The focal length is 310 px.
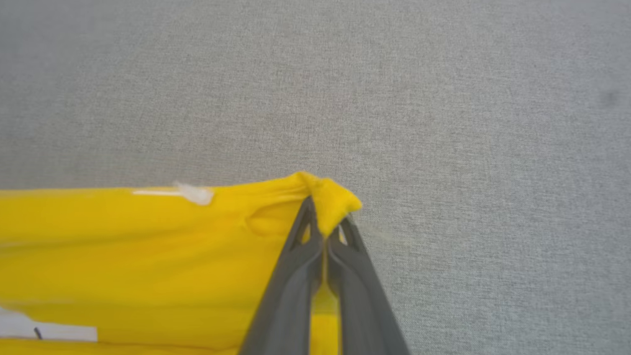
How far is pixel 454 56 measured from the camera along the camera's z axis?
0.248m

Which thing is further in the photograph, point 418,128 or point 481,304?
point 418,128

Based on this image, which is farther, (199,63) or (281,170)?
(199,63)

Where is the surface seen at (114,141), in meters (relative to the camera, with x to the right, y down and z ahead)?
(-0.148, -0.027, 0.223)

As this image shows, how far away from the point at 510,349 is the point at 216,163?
21.1 cm

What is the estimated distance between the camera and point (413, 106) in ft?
0.746

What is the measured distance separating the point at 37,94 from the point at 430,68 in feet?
1.061

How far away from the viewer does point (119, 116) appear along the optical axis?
23.2 cm

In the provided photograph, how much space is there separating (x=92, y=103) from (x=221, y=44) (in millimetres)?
114

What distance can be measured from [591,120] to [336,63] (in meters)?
0.195

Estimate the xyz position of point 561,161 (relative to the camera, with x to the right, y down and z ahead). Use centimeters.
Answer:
(16.9, -1.1, 20.8)

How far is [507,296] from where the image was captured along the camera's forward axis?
177mm

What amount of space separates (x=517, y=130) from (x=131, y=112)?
287 millimetres

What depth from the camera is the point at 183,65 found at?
25.1 cm

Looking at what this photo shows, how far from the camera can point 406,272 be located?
182 mm

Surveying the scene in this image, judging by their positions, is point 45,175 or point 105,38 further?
point 105,38

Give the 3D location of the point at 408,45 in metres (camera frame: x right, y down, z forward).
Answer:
(0.078, -0.110, 0.255)

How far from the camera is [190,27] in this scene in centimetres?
27.3

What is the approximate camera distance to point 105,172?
8.40 inches

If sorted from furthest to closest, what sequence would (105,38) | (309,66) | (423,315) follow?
(105,38) → (309,66) → (423,315)

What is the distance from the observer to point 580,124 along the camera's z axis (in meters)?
0.221

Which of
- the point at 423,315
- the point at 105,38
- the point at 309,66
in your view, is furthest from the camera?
the point at 105,38

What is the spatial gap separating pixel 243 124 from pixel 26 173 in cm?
16.3
